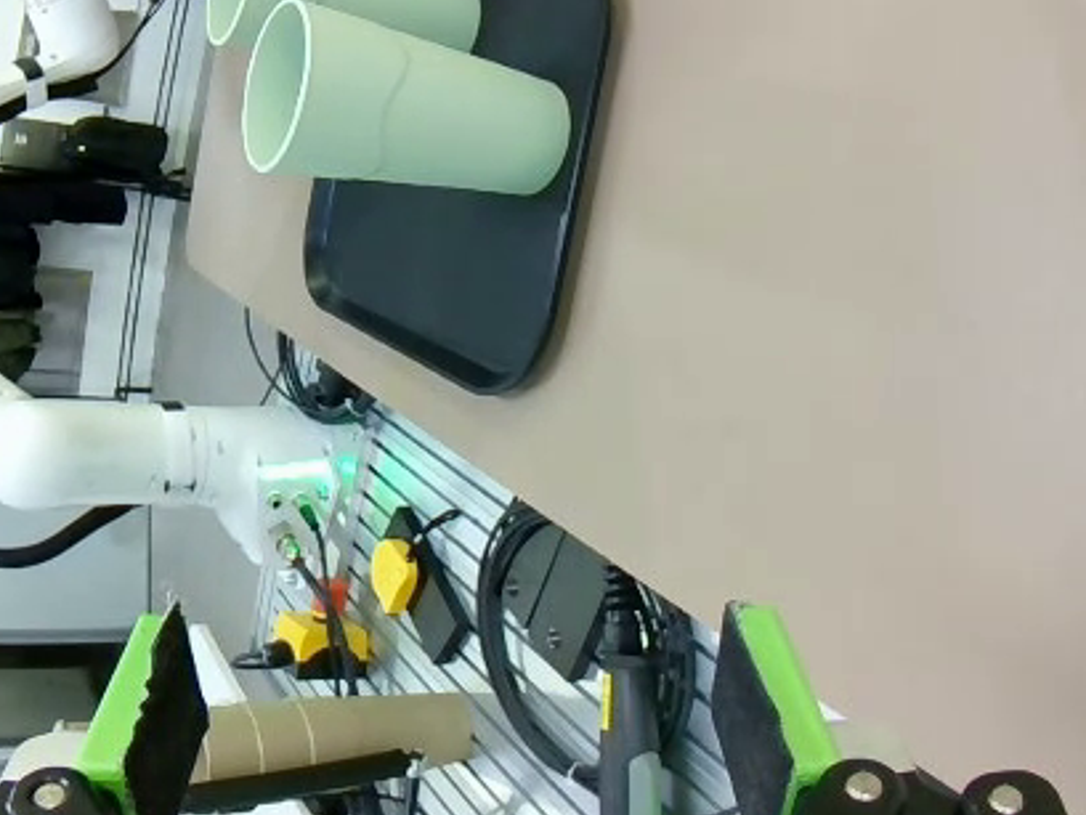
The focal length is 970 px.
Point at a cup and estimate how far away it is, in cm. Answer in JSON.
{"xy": [354, 96], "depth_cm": 43.2}
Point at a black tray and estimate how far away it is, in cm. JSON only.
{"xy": [447, 274], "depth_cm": 61.2}
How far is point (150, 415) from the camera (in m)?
0.98
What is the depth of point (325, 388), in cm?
101.8
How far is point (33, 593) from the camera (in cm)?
458.7
